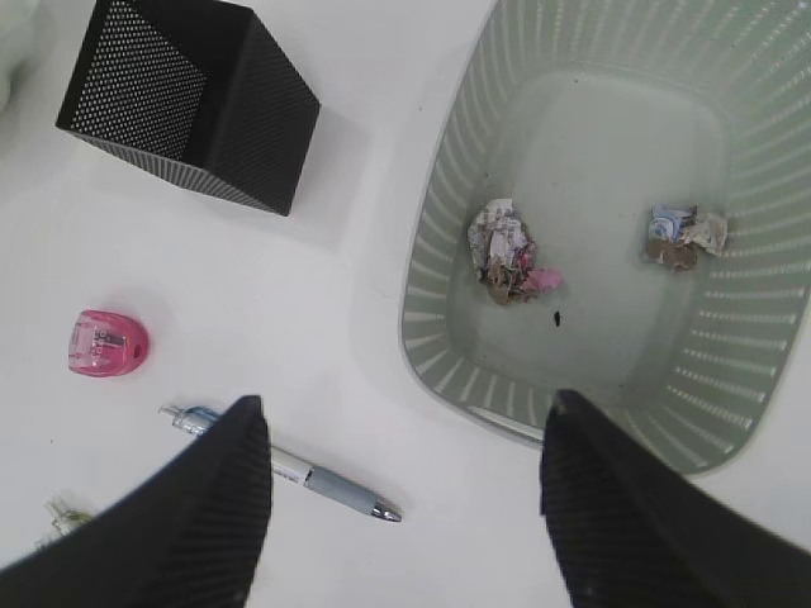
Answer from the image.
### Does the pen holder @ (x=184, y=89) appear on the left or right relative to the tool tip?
To bring the tool in line with the pen holder, nudge it left.

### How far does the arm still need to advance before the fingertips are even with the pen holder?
Measured along the approach axis, the fingertips are short of the pen holder by 26.8 centimetres.

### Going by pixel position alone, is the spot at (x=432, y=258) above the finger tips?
Yes.

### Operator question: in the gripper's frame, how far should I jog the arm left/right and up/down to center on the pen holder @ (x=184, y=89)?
The alignment correction needed for the pen holder @ (x=184, y=89) in the tool frame is 11.7 centimetres left and 2.6 centimetres up.

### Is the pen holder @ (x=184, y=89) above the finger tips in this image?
Yes.

